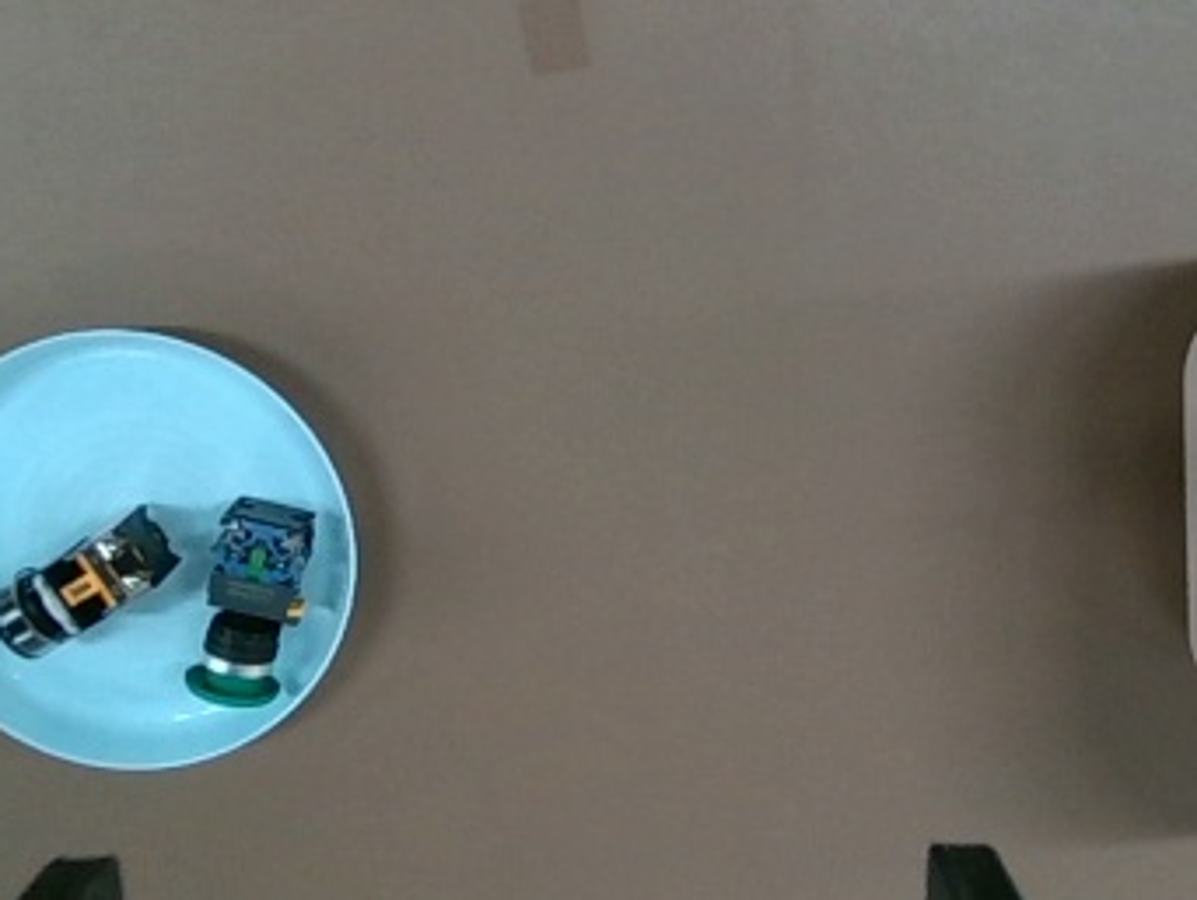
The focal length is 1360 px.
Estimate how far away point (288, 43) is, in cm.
52.4
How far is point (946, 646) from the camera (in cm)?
57.5
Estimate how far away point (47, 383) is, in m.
0.54
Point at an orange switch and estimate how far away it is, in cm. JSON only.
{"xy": [78, 597], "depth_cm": 52.5}
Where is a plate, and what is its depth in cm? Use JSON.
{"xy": [54, 446], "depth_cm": 54.9}
